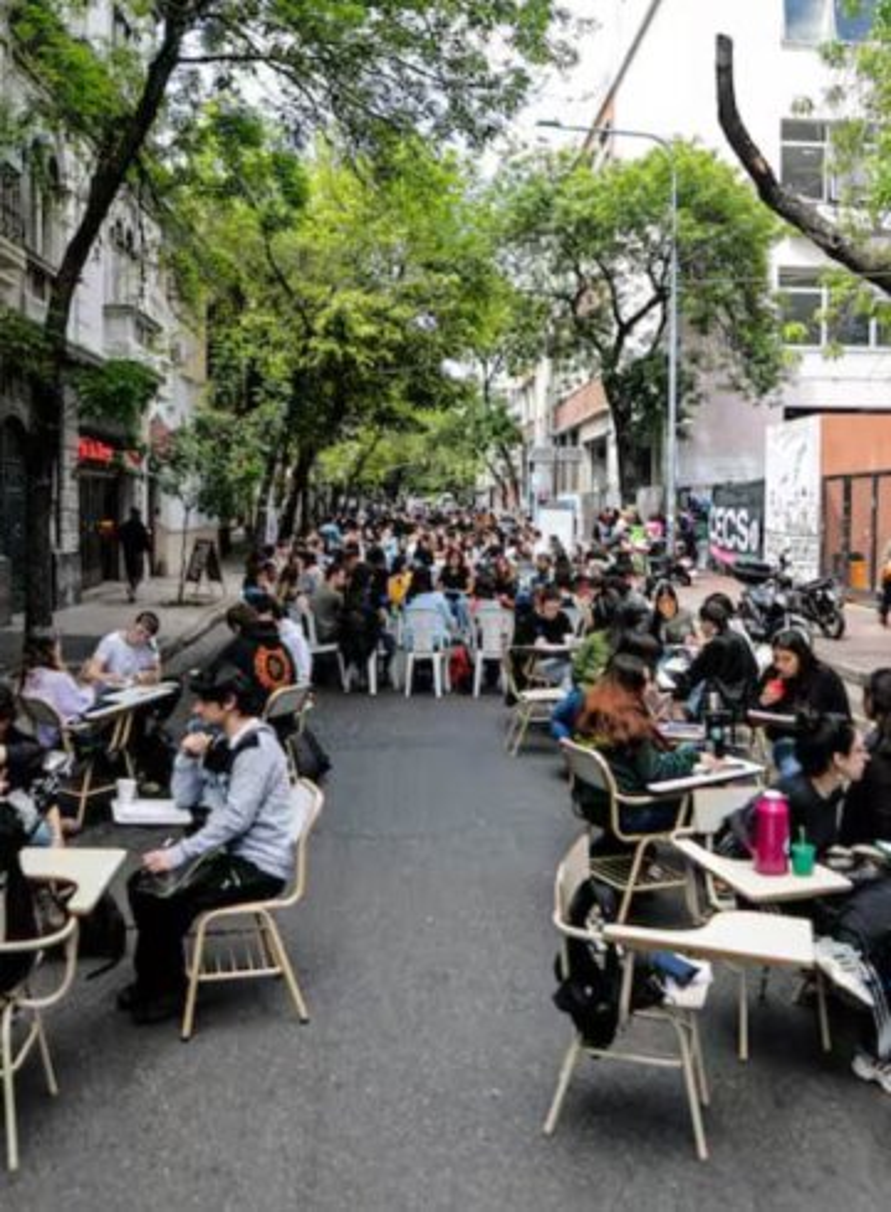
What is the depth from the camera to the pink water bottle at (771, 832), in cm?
505.1
